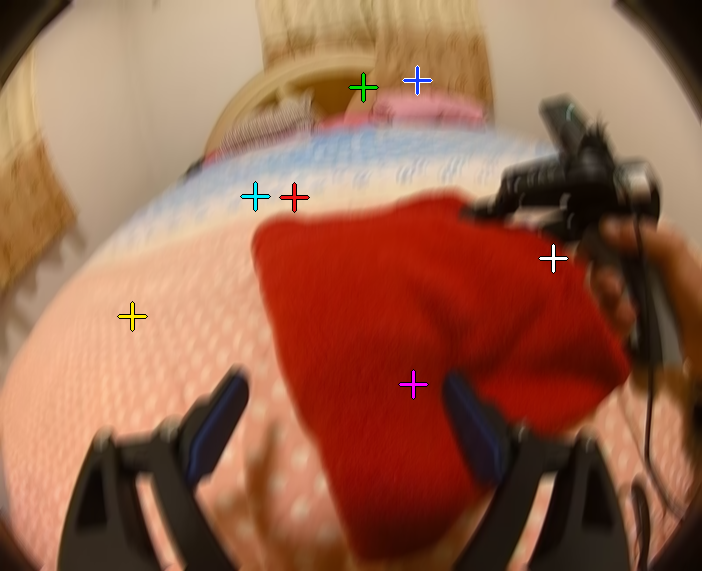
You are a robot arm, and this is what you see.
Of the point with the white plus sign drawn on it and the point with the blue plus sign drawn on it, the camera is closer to the point with the white plus sign drawn on it.
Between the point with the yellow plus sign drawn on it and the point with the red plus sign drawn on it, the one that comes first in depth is the point with the yellow plus sign drawn on it.
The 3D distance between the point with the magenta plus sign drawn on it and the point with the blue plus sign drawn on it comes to 188.0cm.
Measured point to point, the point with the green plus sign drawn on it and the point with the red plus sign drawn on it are 151.0cm apart.
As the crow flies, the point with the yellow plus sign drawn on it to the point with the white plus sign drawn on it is 39.5cm.
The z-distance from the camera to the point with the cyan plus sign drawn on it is 44.1cm.
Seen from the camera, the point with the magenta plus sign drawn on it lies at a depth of 10.2cm.
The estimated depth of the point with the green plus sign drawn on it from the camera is 130.7cm.
